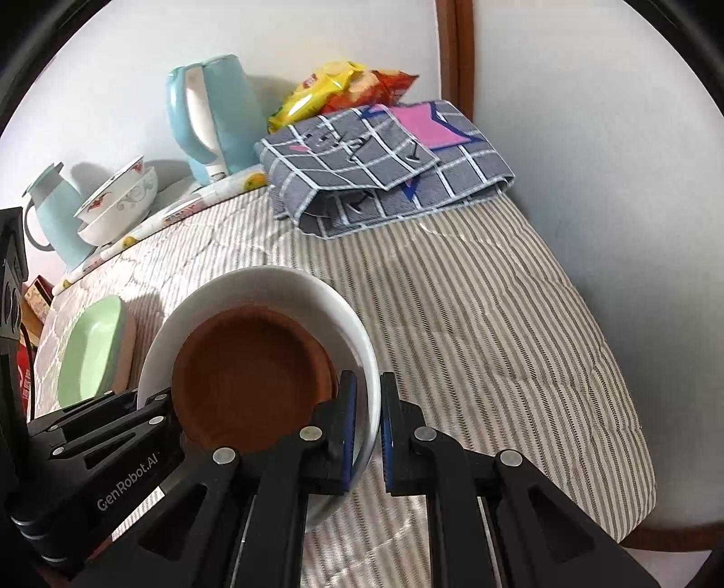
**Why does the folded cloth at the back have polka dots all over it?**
It doesn't; it has a checked pattern.

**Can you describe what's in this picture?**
A black robotic gripper is at a large white bowl with a round brown dish inside, on a striped quilted cloth with a green dish, light blue pitchers, patterned bowls, snack packets and a folded checked cloth around it.

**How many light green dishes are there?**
One.

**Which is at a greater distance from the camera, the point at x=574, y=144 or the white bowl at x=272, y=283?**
The point at x=574, y=144.

